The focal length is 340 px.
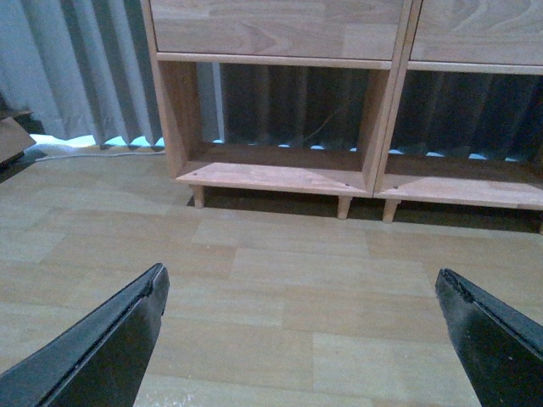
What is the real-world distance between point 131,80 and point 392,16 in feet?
3.06

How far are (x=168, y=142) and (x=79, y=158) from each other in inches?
23.28

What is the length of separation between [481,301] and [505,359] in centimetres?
1.3

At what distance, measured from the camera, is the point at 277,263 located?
868 millimetres

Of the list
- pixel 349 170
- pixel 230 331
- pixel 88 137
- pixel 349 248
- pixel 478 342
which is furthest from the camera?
pixel 88 137

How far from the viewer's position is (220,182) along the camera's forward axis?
39.71 inches

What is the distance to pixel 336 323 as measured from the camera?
716 mm

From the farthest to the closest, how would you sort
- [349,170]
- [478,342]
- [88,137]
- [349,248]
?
[88,137] > [349,170] > [349,248] > [478,342]

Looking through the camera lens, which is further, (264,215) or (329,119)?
(329,119)

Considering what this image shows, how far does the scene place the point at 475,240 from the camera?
3.141ft

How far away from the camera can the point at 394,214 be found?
1.05m

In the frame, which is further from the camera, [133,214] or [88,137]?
[88,137]

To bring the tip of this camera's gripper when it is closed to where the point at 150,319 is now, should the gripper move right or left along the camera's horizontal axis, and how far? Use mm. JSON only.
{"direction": "left", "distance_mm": 41}

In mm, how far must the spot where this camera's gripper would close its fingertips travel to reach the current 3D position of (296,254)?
800

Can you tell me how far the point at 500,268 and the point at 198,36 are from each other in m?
0.95

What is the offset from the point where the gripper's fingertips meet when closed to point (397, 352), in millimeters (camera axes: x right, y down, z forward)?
(238, 263, 557)

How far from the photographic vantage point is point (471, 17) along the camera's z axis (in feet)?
2.33

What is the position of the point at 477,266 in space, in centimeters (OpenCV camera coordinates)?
(53.1, 15.3, 86.6)

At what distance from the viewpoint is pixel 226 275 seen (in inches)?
32.55

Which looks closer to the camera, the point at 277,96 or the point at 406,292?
the point at 406,292

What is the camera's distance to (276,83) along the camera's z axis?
1.19 metres

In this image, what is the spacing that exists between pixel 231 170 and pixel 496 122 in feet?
3.13

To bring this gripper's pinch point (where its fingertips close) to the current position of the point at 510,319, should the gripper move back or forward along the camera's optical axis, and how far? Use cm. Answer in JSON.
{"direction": "back", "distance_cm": 2.5}

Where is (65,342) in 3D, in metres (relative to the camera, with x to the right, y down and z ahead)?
(-0.042, 0.028, 0.069)

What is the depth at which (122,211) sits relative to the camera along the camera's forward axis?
103.8 centimetres

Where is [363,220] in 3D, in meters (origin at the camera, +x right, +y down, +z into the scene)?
(0.279, 0.040, 1.024)

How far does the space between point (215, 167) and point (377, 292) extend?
24.19 inches
